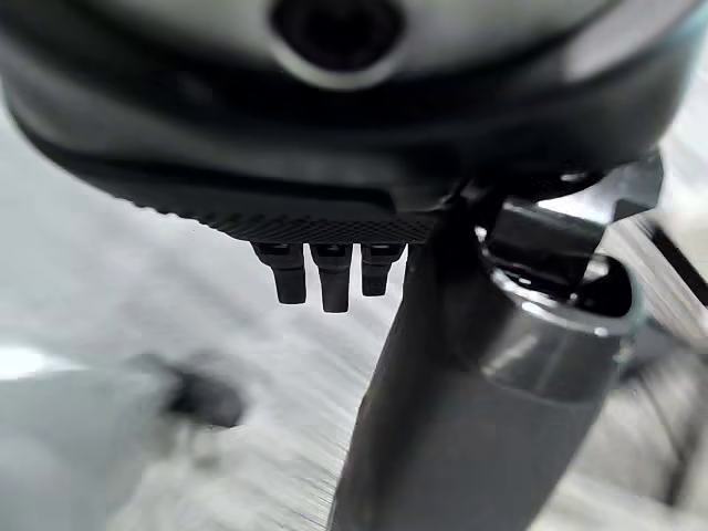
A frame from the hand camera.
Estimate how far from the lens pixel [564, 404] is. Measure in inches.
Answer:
2.6
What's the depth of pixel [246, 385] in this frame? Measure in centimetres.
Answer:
53.9
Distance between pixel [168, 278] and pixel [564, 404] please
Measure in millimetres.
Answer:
561
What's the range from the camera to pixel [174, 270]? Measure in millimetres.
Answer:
512
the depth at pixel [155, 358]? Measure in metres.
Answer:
0.501
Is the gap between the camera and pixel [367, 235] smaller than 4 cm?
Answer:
No.
